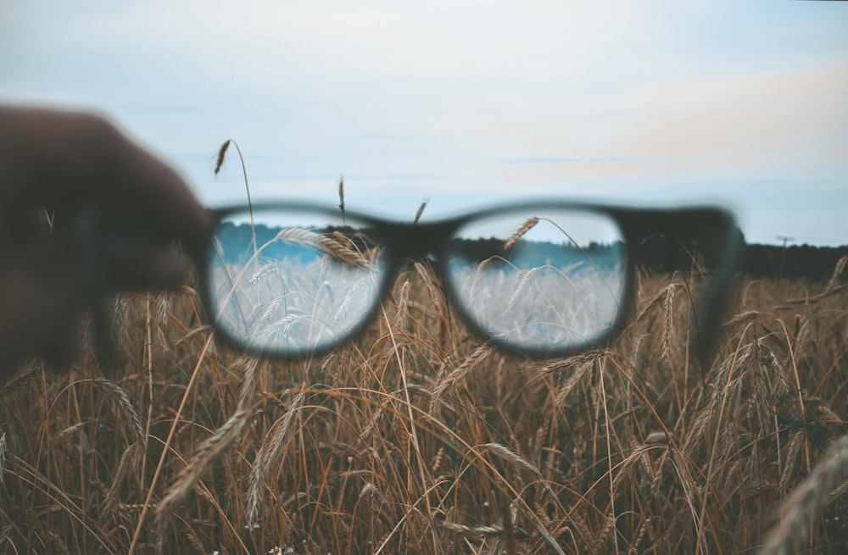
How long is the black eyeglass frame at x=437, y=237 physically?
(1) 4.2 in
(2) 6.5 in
2
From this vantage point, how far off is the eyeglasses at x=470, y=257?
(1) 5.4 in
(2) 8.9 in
2
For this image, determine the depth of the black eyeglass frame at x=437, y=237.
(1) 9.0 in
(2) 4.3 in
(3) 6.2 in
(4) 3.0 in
1
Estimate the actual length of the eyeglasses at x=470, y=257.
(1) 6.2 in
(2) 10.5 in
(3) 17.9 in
1
